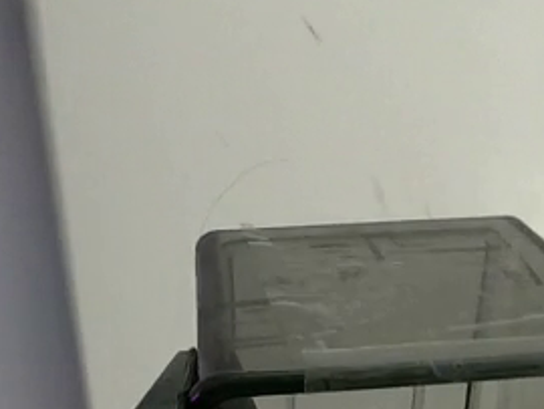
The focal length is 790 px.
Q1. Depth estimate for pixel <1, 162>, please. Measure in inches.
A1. Its depth is about 23.1 inches.

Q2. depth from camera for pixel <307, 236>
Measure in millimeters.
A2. That's 178 millimeters.

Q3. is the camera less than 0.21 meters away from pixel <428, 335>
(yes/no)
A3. yes

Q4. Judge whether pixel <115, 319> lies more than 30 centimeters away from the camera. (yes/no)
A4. yes

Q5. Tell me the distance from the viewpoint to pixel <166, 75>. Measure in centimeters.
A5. Roughly 46.1 centimeters from the viewpoint.

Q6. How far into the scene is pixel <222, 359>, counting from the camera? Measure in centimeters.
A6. Approximately 11.8 centimeters.

